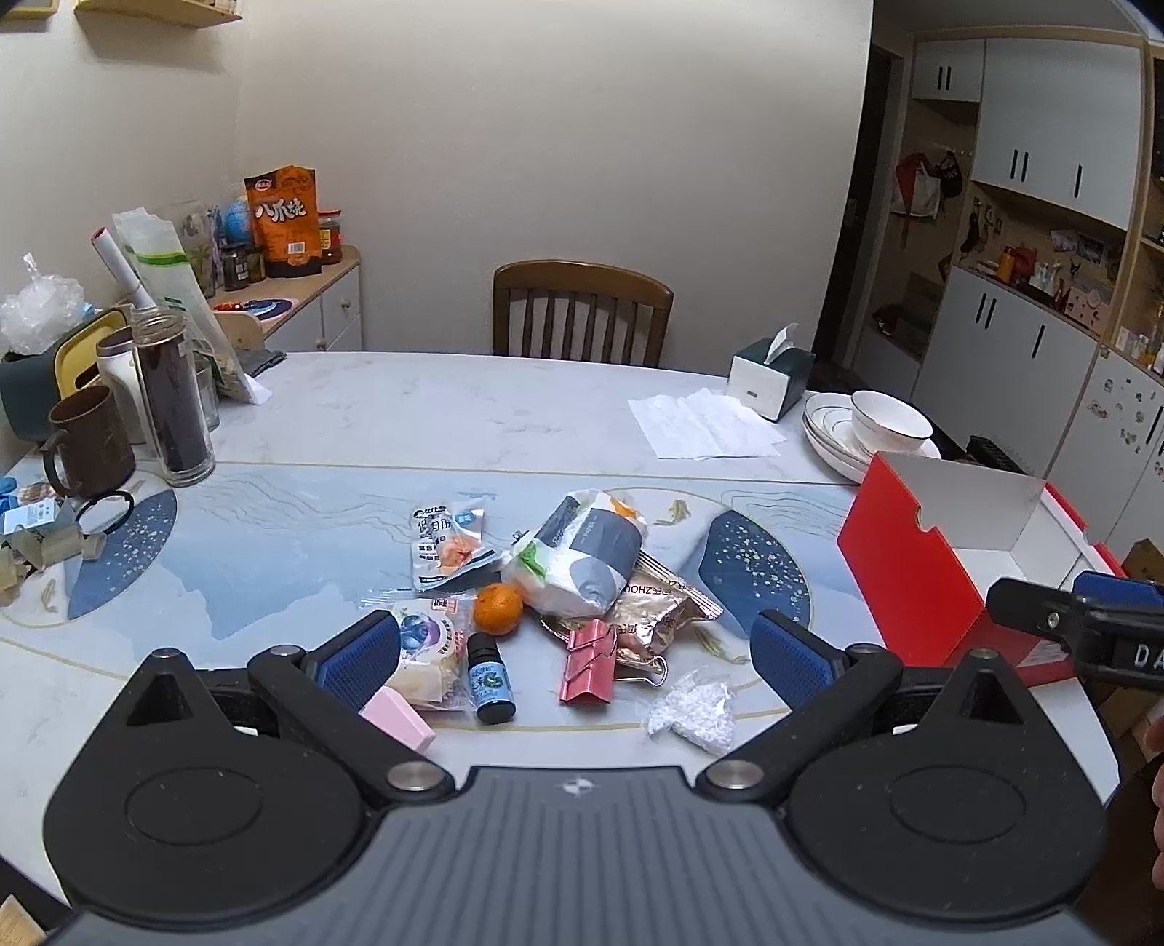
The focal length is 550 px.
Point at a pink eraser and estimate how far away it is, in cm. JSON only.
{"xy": [399, 720], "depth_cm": 27.1}
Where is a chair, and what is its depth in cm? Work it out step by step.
Location: (582, 311)
Edge pixels: (492, 304), (670, 319)
Apparent size = sqrt((670 - 492)^2 + (319 - 304)^2) = 179 px
True size: about 44.2 cm
Depth = focal length * true size / apparent size = 550 * 44.2 / 179 = 135.8 cm
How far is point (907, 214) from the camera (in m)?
2.39
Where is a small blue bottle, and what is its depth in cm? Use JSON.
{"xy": [489, 679], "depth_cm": 31.6}
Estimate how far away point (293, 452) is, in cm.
53.5
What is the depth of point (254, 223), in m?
0.98
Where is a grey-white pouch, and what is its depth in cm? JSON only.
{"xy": [585, 552], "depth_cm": 37.2}
